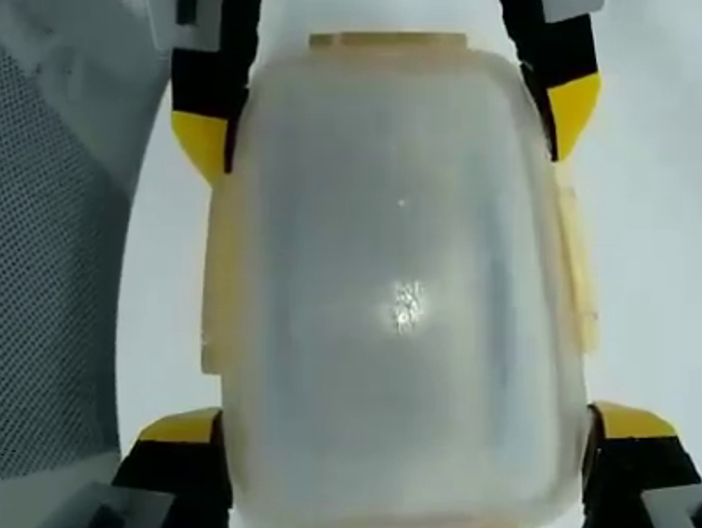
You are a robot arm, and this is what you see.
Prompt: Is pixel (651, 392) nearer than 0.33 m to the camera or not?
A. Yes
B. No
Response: A.

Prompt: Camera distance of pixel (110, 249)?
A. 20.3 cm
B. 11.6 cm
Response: A.

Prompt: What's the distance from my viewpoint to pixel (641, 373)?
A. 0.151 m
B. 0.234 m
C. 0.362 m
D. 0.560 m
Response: A.

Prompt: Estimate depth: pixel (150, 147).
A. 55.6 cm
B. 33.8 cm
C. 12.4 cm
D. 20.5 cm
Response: D.

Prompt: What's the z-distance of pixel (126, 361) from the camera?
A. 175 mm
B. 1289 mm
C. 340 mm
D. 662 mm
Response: A.

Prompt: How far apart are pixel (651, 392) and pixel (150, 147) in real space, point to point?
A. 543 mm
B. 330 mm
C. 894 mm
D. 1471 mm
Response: B.

